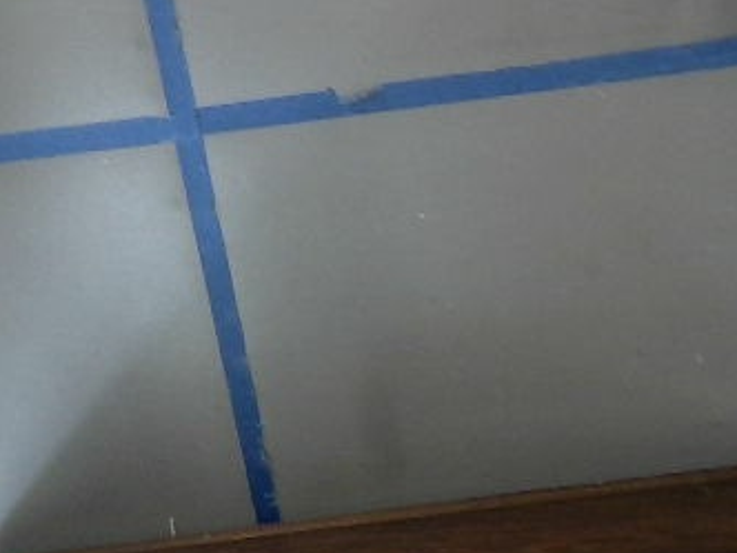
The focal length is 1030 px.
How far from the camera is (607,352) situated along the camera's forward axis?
38.1 centimetres

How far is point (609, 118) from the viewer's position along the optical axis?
13.91 inches

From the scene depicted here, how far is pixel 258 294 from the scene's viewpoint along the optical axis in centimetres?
38.8

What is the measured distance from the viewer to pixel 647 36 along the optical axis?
0.34m

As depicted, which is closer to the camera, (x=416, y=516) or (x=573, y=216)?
(x=573, y=216)

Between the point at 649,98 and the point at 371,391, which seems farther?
the point at 371,391

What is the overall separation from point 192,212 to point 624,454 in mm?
187

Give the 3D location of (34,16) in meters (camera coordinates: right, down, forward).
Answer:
(-0.113, -0.089, 0.364)

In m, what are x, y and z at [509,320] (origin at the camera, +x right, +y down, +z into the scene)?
(0.052, 0.017, 0.381)

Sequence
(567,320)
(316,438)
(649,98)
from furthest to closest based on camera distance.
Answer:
(316,438) → (567,320) → (649,98)

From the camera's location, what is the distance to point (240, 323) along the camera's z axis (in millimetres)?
392

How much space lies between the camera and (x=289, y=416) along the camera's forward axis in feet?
1.32

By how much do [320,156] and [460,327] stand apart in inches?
3.21

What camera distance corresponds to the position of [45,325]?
1.313 feet

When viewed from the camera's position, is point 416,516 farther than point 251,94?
Yes

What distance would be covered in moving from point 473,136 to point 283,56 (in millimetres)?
72

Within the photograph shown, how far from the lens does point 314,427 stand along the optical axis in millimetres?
403

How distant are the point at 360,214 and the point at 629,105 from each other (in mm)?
104

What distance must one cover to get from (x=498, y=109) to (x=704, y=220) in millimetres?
86

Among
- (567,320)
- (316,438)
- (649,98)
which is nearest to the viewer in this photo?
(649,98)

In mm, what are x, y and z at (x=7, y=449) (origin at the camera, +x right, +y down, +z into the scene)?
(-136, 66, 418)

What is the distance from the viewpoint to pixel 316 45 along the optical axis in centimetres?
35.6

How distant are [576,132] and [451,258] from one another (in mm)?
65
